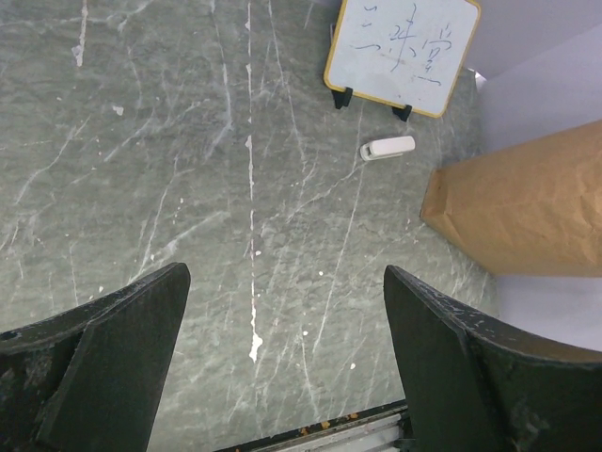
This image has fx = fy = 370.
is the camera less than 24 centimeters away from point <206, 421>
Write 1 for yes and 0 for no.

0

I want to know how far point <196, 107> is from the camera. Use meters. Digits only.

0.512

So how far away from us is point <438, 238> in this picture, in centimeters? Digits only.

74.2

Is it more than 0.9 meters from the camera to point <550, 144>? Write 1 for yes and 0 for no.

0

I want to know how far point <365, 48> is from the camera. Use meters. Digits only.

0.609

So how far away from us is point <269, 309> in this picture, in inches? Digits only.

20.9

